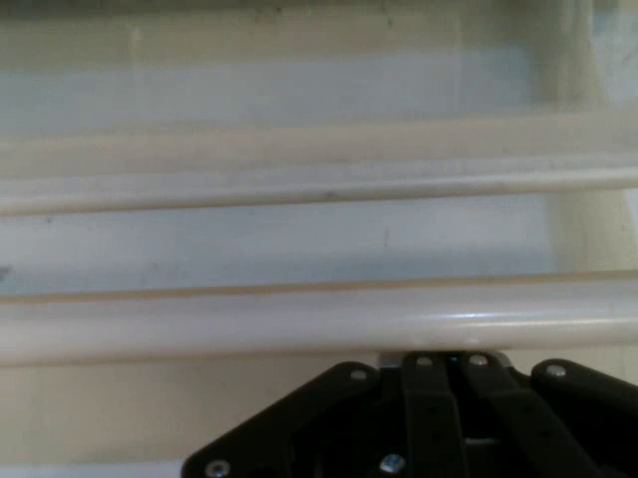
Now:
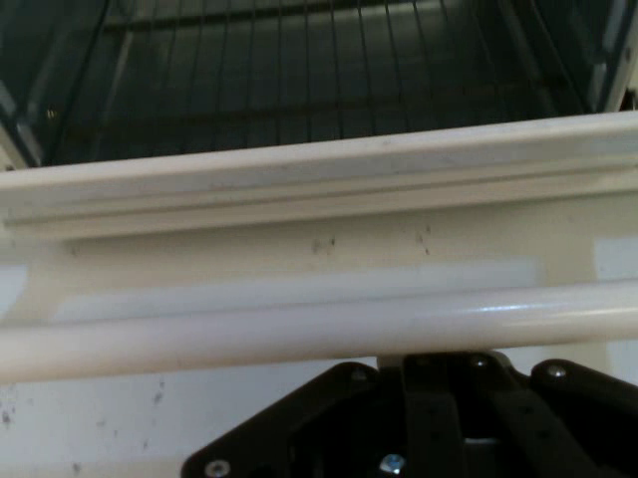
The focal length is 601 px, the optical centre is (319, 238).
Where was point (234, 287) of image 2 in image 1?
[160, 56]
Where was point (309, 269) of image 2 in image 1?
[250, 39]
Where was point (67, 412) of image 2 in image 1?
out of view
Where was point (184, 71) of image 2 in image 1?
out of view
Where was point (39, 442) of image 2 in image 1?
out of view
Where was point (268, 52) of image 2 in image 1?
out of view
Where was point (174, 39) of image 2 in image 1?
out of view
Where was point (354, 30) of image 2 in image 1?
out of view
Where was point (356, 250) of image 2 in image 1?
[306, 19]
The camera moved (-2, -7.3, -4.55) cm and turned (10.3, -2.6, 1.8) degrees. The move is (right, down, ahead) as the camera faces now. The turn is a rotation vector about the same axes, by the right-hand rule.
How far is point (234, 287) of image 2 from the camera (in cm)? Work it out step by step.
Match in image 1: (160, 56)
Lens distortion: small
Corrected for the turn = (160, 56) rotated by (-10.3, 2.6, -1.8) degrees = (190, 175)
Disparity in y = 175 - 287 = -112 px
Pixels from centre = 175 - 238 = -63 px
Depth = (focal length × move down - pixels from centre × move ahead) / disparity = (601 × (-7.3) - (-63) × (-4.55)) / (-112) = (-4387.3 - 286.65) / (-112) = -4673.95 / (-112) = 41.7 cm
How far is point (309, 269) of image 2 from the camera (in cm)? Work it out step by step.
Match in image 1: (250, 39)
Lens distortion: small
Corrected for the turn = (250, 39) rotated by (-10.3, 2.6, -1.8) degrees = (276, 156)
Disparity in y = 156 - 269 = -113 px
Pixels from centre = 156 - 238 = -82 px
Depth = (focal length × move down - pixels from centre × move ahead) / disparity = (601 × (-7.3) - (-82) × (-4.55)) / (-113) = (-4387.3 - 373.1) / (-113) = -4760.4 / (-113) = 42.1 cm
